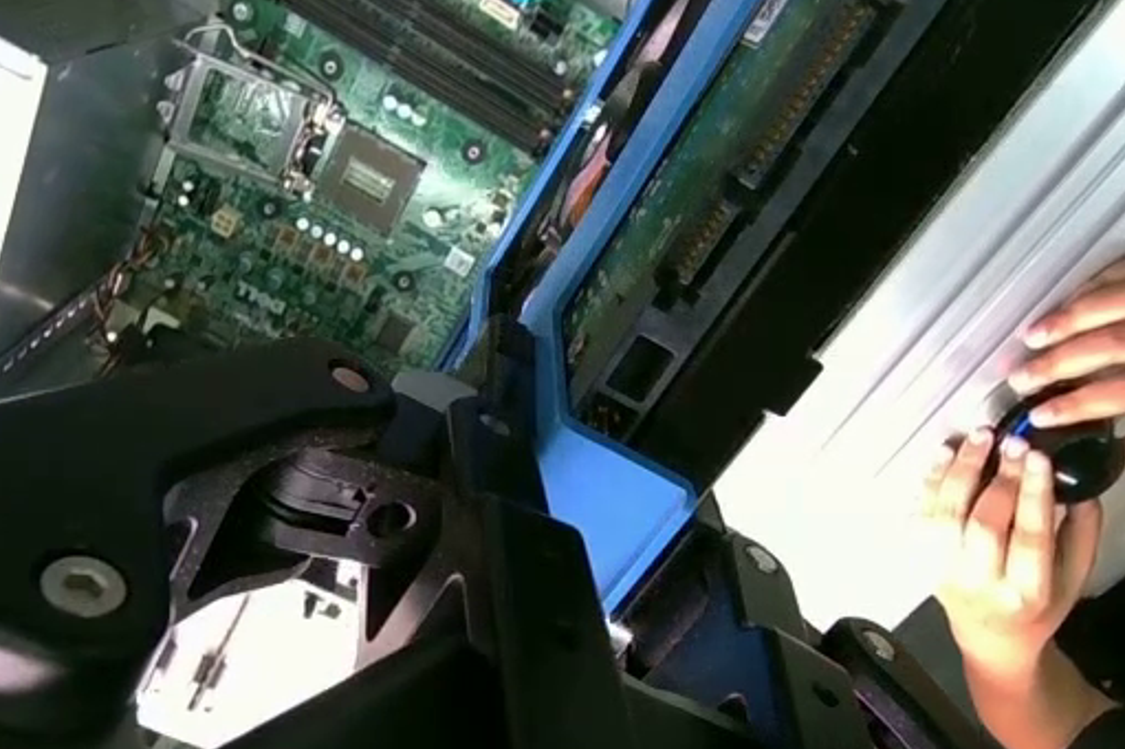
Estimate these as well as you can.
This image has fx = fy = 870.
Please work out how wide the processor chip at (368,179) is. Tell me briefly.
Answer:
Somewhere near 0.041 meters.
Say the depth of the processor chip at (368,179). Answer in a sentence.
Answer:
I'd estimate 0.421 meters.
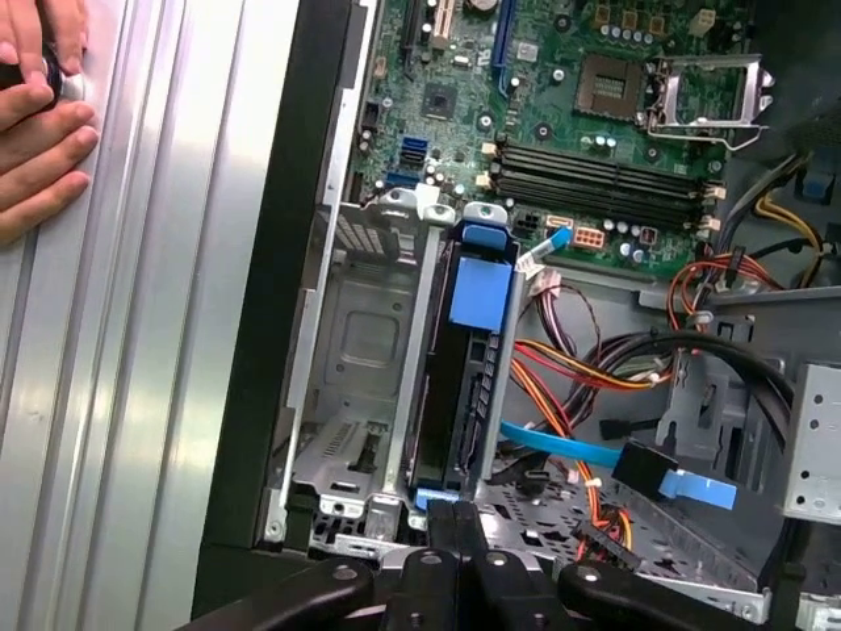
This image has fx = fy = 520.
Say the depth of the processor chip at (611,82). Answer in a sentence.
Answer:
I'd estimate 0.345 meters.
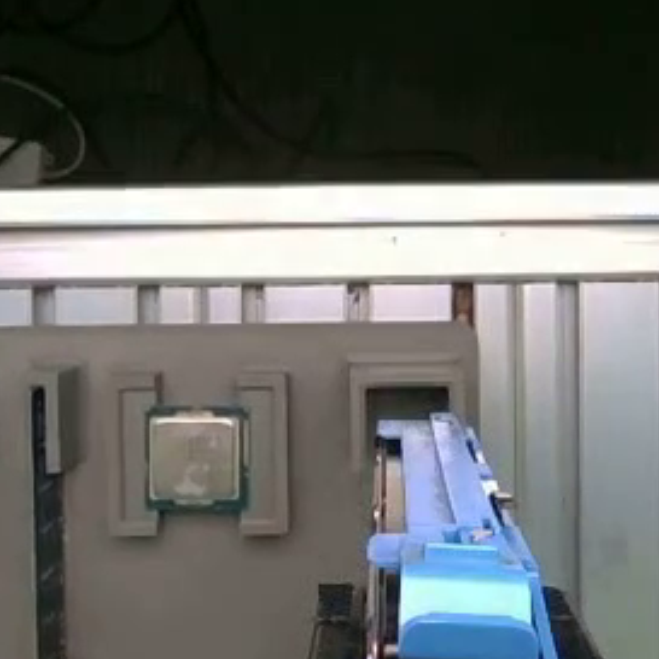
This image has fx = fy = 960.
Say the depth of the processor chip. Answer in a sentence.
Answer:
I'd estimate 0.343 meters.
